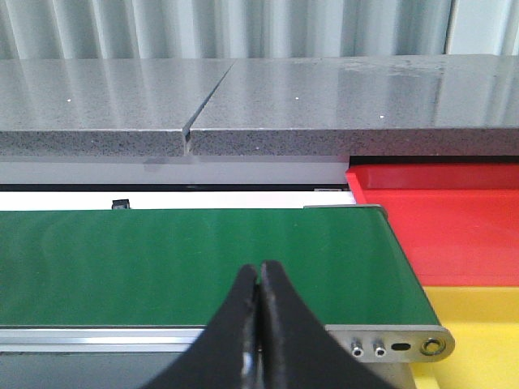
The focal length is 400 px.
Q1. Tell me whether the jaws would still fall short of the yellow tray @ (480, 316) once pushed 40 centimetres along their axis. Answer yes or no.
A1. no

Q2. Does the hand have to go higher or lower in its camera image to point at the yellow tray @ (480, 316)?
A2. down

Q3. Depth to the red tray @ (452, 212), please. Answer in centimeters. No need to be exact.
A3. 50 centimetres

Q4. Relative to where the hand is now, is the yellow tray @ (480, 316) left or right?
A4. right

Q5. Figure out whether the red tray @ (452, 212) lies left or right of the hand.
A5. right

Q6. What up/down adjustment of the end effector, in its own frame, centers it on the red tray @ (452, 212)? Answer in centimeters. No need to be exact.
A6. 14 centimetres down

